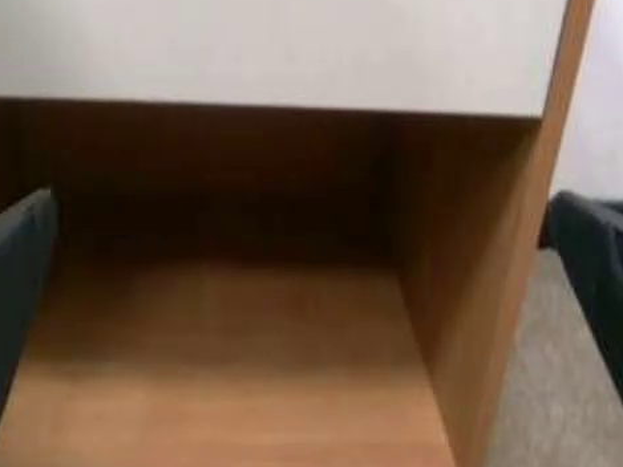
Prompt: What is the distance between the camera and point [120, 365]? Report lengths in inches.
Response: 19.7 inches

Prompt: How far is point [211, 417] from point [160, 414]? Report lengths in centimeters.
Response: 3.8 centimeters

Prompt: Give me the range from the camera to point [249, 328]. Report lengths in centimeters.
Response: 54.4 centimeters

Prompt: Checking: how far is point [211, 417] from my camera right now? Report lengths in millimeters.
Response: 476 millimeters

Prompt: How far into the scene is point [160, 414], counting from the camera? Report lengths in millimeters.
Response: 472 millimeters

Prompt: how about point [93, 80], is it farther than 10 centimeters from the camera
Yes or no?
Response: yes

